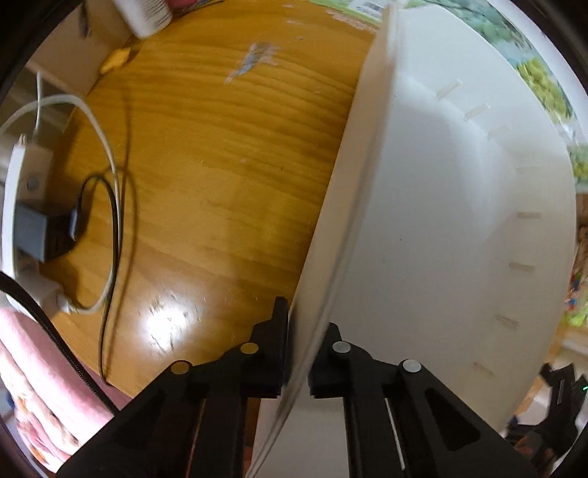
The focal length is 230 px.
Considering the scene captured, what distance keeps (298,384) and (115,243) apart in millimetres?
150

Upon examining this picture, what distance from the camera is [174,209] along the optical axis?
133 mm

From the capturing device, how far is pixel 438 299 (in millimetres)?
146

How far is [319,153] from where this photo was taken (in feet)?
0.46

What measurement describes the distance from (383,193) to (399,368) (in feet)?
0.36

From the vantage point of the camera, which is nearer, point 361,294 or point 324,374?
point 324,374

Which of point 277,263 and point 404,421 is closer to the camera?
point 404,421

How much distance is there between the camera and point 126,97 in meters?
0.12

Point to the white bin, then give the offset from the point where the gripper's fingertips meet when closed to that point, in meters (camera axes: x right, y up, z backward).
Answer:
(441, 221), offset (0.112, 0.053, -0.015)

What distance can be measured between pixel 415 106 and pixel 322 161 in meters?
0.10

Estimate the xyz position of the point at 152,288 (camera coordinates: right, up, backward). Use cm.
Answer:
(-9.9, -3.0, -13.5)

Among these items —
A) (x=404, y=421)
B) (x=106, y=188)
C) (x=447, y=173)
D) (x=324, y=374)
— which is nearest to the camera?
(x=404, y=421)

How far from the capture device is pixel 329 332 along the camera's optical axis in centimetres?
8.5

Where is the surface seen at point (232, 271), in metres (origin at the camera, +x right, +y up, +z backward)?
(-0.039, -0.017, -0.140)

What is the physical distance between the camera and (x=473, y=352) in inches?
6.03

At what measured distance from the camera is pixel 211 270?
138 mm

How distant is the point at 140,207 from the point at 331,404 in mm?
196

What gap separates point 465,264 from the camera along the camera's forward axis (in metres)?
0.15
